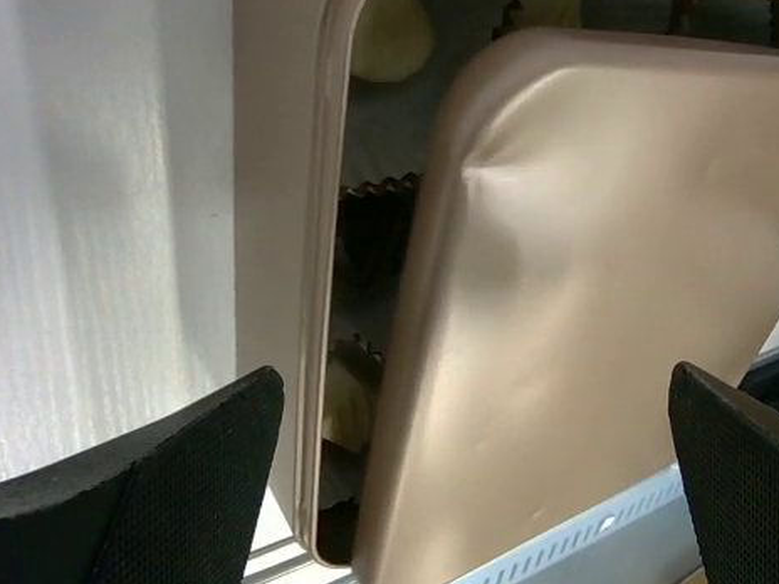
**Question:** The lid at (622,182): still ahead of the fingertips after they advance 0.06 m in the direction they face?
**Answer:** nope

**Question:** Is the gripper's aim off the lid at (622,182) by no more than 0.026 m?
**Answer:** nope

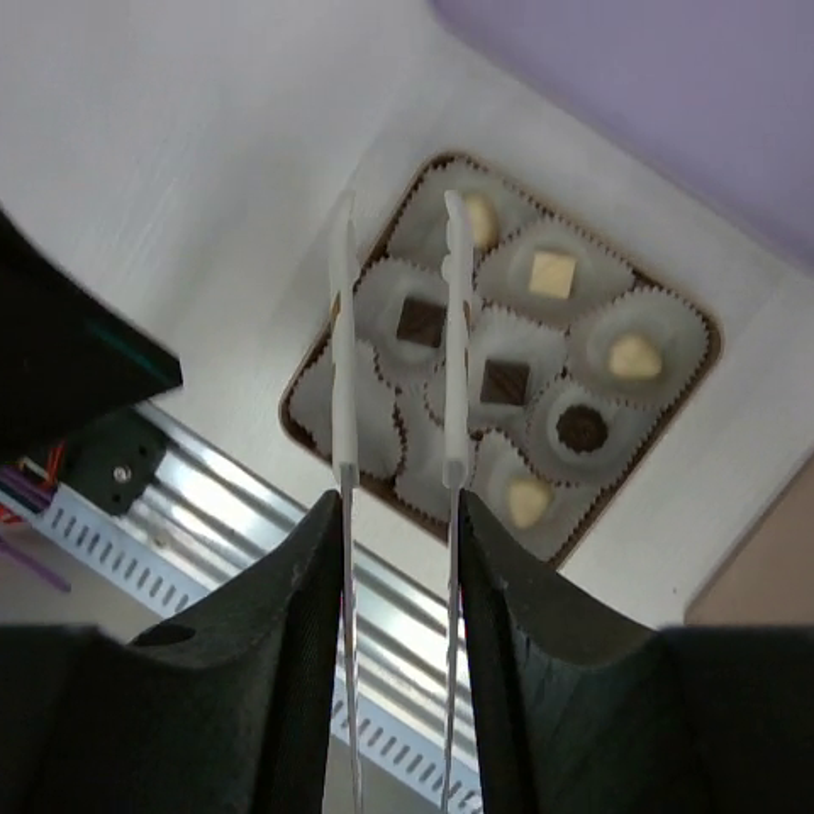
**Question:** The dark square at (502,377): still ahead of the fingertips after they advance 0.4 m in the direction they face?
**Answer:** nope

